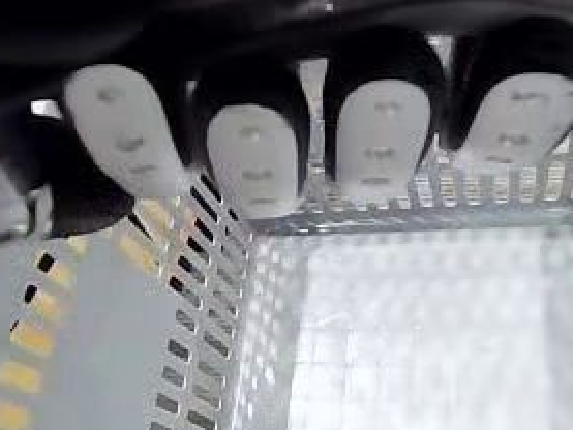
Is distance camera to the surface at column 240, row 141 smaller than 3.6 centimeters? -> no
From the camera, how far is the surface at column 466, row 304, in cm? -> about 36.1 centimeters
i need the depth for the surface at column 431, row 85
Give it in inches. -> about 3.1 inches
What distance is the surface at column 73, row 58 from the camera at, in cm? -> about 6.9 centimeters
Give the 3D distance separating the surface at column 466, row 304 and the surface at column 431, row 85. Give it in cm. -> about 30.3 centimeters
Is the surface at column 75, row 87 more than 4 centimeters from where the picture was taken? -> yes
